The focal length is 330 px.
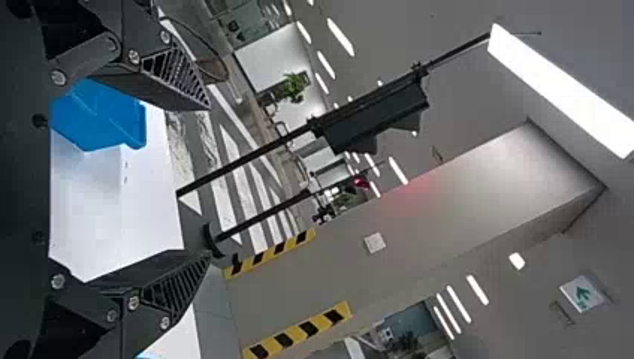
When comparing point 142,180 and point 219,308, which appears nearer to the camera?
point 142,180

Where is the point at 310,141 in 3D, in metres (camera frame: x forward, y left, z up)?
(10.284, 0.371, 1.158)

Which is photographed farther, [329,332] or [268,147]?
[329,332]

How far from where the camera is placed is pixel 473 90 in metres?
3.110

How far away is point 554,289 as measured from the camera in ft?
10.958

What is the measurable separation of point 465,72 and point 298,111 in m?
5.875

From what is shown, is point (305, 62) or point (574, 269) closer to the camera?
point (574, 269)

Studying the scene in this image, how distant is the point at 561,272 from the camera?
3064mm

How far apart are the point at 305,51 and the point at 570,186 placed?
7.261 m

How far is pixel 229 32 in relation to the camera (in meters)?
8.120

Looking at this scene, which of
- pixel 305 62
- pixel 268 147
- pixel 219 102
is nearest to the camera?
pixel 268 147

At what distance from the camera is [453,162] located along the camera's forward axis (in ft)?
8.254

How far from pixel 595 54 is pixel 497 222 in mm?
1139

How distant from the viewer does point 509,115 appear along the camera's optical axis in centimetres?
274.5

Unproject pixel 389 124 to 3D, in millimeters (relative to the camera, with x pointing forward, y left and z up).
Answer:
(2114, -439, 346)

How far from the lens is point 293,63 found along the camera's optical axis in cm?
832.5

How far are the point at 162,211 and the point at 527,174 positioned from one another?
96.69 inches

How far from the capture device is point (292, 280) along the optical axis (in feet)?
7.766

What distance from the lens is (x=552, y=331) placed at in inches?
150.27

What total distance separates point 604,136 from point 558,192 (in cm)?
44.6

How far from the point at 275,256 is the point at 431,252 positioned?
1142 mm

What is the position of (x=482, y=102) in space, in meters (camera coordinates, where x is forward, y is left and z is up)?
(3.053, -1.513, 0.714)

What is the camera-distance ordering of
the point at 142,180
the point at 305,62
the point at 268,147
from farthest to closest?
the point at 305,62, the point at 268,147, the point at 142,180
